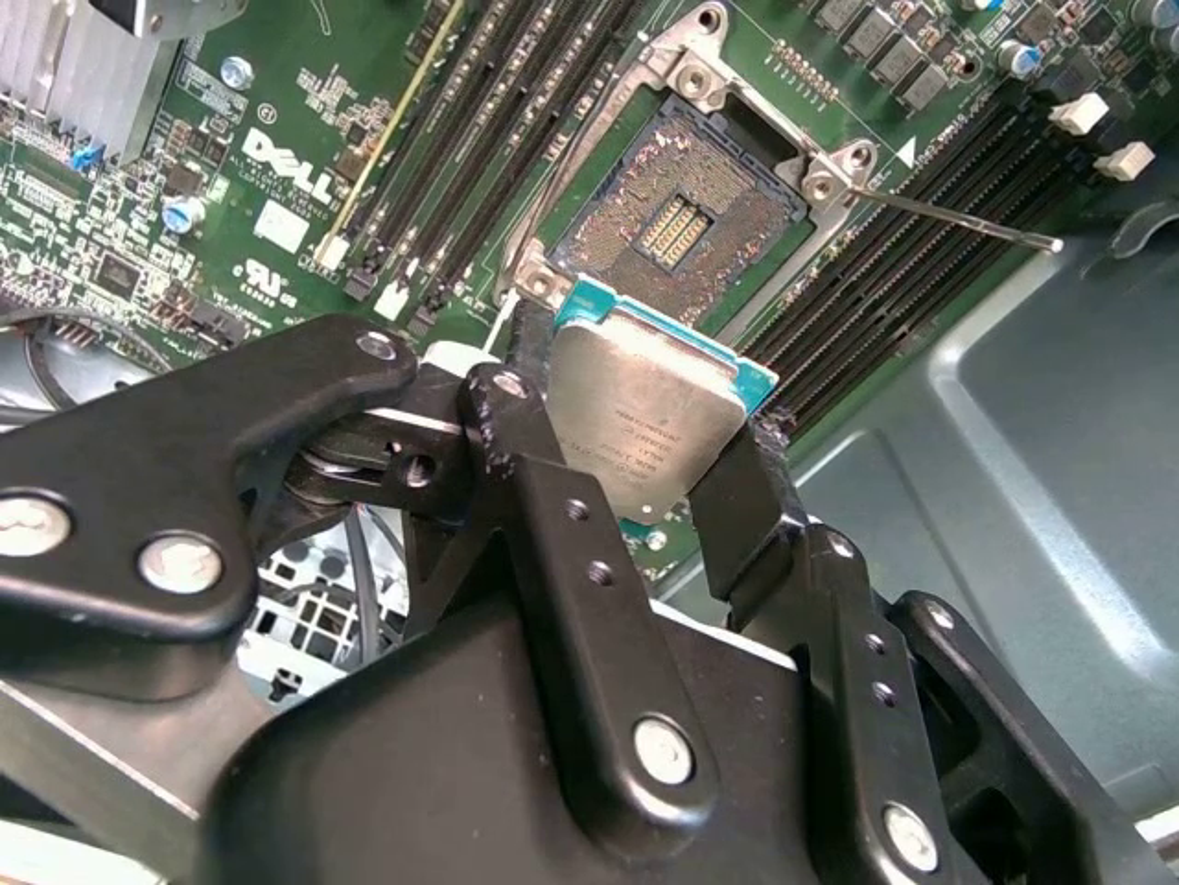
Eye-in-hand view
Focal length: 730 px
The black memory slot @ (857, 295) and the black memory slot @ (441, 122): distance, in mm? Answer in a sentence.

My estimate is 132 mm.

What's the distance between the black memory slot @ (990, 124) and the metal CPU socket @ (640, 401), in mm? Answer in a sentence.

I get 137 mm.

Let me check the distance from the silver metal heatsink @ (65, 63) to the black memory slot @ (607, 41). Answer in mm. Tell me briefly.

About 136 mm apart.

